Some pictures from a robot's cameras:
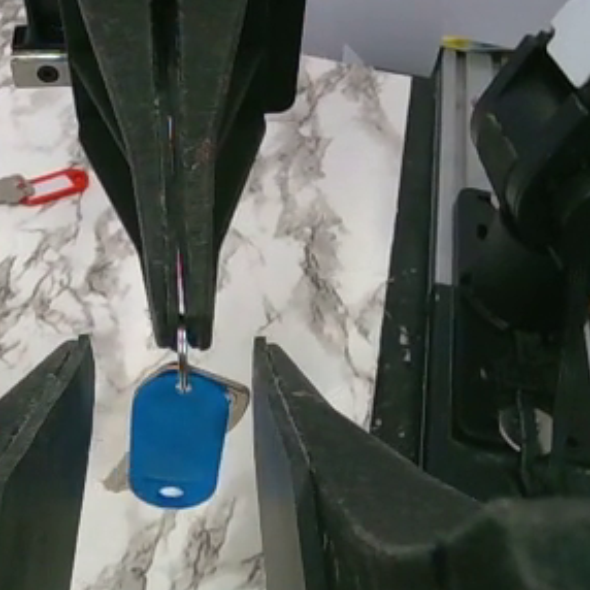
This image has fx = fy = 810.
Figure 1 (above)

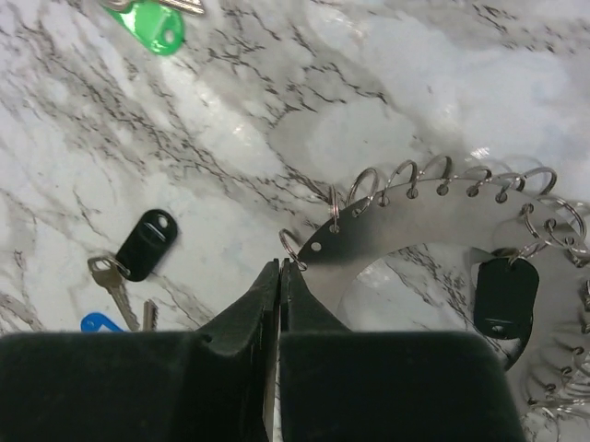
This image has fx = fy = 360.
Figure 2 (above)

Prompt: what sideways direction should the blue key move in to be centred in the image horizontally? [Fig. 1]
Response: right

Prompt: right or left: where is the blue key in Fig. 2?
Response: left

